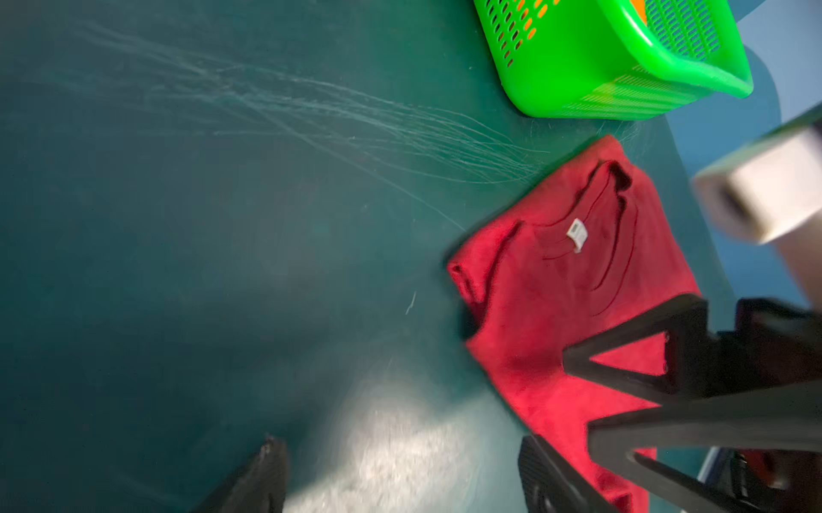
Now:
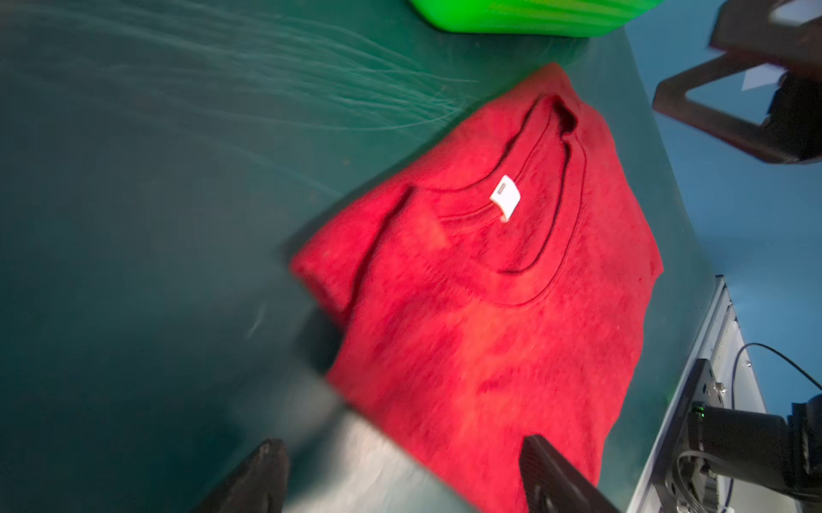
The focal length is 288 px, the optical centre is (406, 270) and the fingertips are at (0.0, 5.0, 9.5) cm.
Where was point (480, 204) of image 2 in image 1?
[560, 237]
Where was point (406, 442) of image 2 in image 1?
[514, 400]
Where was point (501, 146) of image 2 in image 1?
[573, 197]
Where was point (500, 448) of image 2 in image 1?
[577, 422]
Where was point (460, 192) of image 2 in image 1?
[548, 227]
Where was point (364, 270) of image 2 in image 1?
[492, 275]
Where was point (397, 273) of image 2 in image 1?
[513, 278]
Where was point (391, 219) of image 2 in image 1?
[507, 241]
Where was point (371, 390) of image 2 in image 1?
[496, 356]
